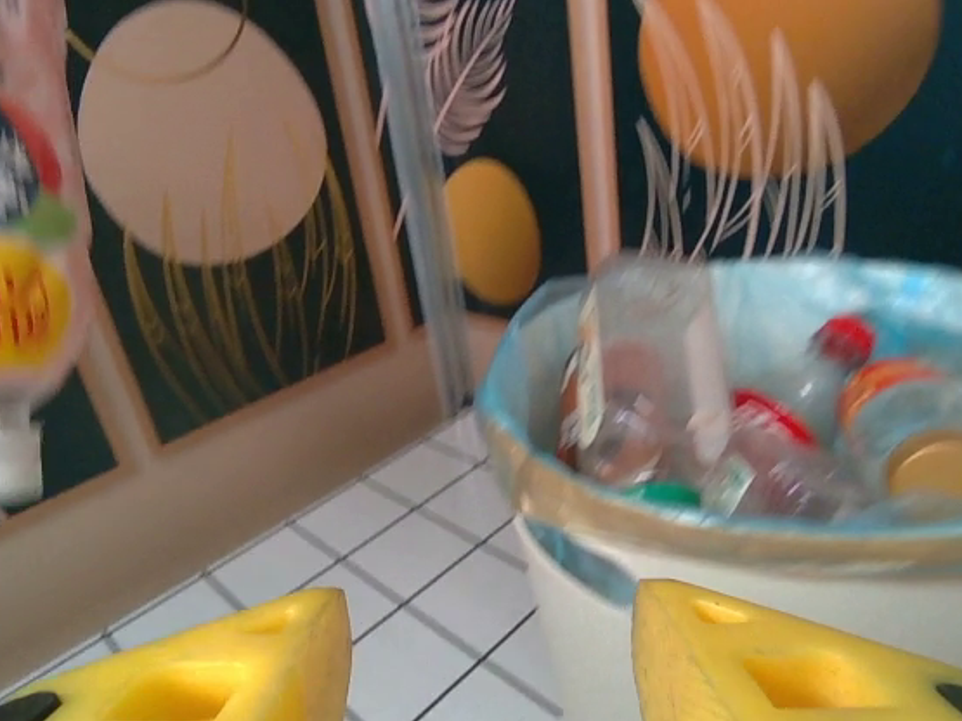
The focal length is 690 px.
Which vertical rule-of-thirds line is the red label at <768, 408> nearer to: left or right?
Answer: Right
Scanning the image from right to left, would you reach the red label at <768, 408> after or before the gripper?
Answer: Before
